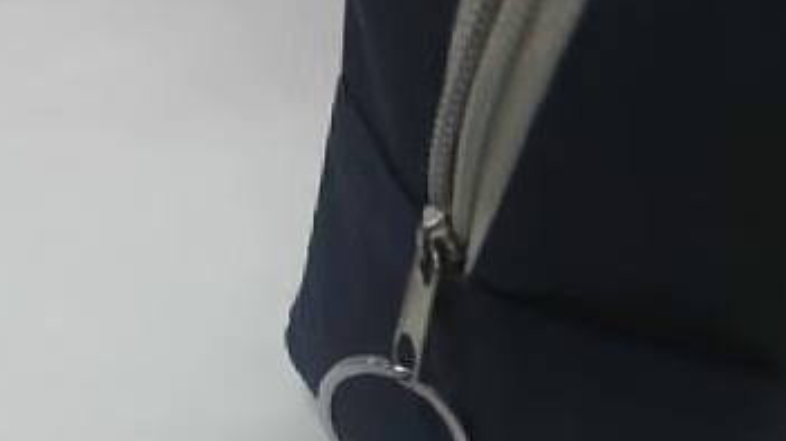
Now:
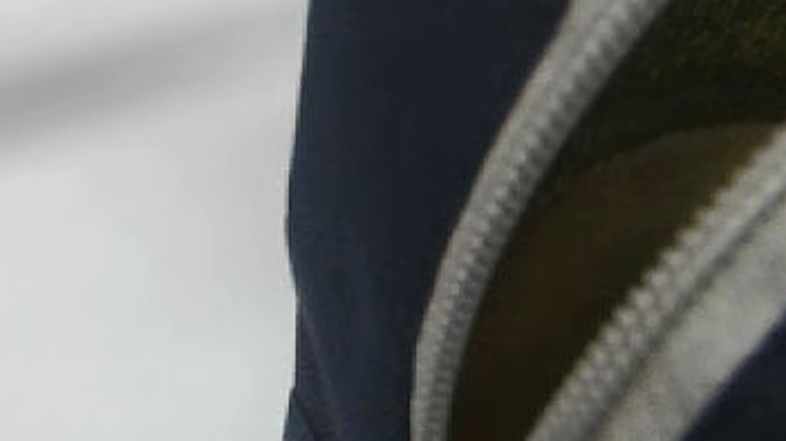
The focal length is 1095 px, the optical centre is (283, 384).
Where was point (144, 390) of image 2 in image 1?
[176, 171]
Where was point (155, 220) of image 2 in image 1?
[175, 33]
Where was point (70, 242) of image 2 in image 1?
[97, 51]
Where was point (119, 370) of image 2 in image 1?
[152, 155]
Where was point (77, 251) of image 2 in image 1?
[104, 59]
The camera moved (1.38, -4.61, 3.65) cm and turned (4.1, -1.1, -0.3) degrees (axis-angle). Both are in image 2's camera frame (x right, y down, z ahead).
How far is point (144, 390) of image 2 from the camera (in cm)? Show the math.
Match in image 1: (176, 171)
Lens distortion: small
Without the rotation = (176, 171) rotated by (-4.1, 1.1, 0.3) degrees = (199, 251)
Shift in y = 251 − 390 = -139 px
Pixels from centre = 251 − 384 = -133 px
Depth = (focal length × move down − pixels from centre × move ahead) / shift = (1095 × (-4.61) − (-133) × 3.65) / (-139) = (-5047.95 − (-485.45)) / (-139) = -4562.5 / (-139) = 32.8 cm
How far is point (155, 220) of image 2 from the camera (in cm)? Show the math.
Match in image 1: (175, 33)
Lens distortion: small
Without the rotation = (175, 33) rotated by (-4.1, 1.1, 0.3) degrees = (200, 118)
Shift in y = 118 − 220 = -102 px
Pixels from centre = 118 − 384 = -266 px
Depth = (focal length × move down − pixels from centre × move ahead) / shift = (1095 × (-4.61) − (-266) × 3.65) / (-102) = (-5047.95 − (-970.9)) / (-102) = -4077.05 / (-102) = 40.0 cm
